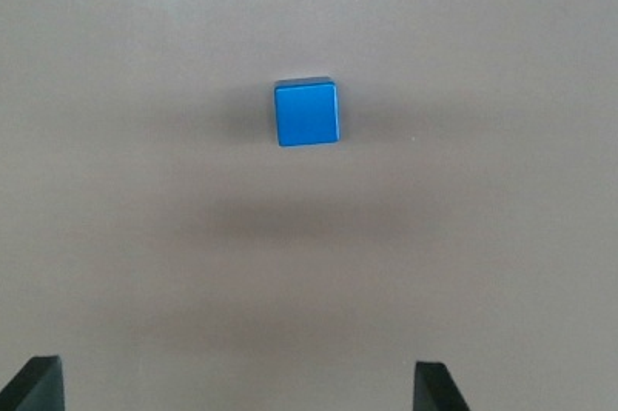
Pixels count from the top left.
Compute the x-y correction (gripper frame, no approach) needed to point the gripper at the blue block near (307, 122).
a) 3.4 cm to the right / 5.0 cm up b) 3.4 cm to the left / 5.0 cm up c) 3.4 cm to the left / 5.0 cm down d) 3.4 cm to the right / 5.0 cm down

a) 3.4 cm to the right / 5.0 cm up

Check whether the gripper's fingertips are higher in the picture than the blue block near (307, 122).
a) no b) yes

a) no

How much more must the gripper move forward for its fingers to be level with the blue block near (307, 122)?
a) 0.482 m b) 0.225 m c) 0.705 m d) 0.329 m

d) 0.329 m

